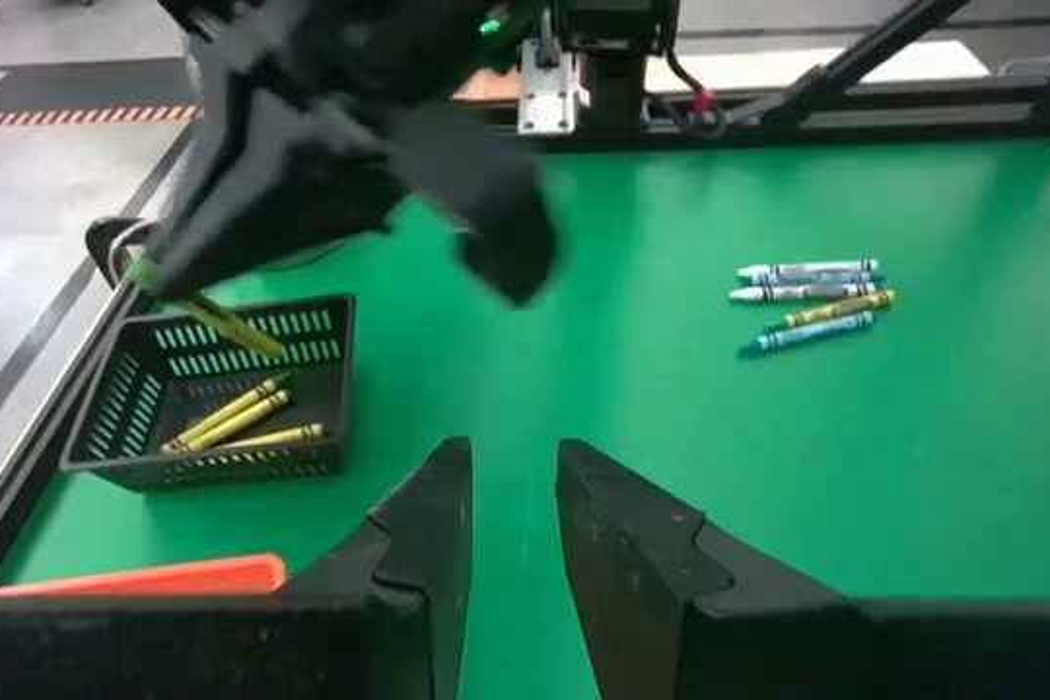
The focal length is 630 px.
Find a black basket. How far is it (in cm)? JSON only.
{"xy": [174, 372], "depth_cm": 42.4}
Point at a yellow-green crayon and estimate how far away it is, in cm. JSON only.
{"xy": [883, 298], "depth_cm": 41.0}
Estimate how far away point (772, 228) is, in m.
0.473
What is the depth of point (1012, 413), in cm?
35.2
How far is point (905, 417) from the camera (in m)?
0.358
